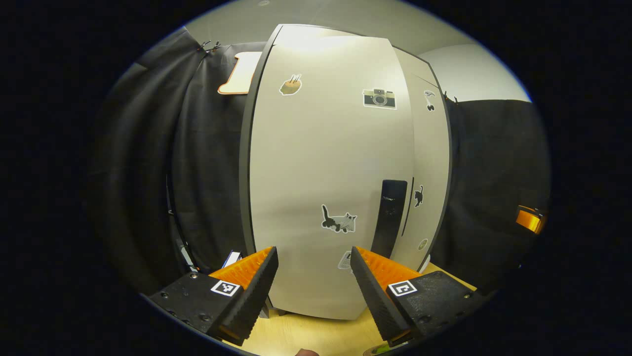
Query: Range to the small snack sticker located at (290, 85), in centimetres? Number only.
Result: 21.0
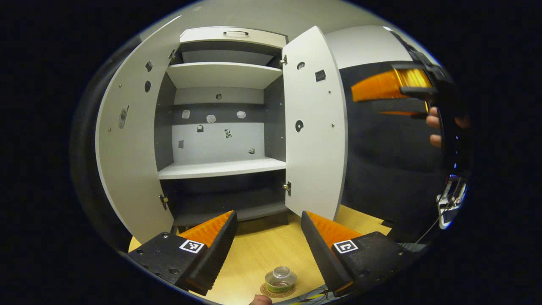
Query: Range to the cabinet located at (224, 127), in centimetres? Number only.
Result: 64.2
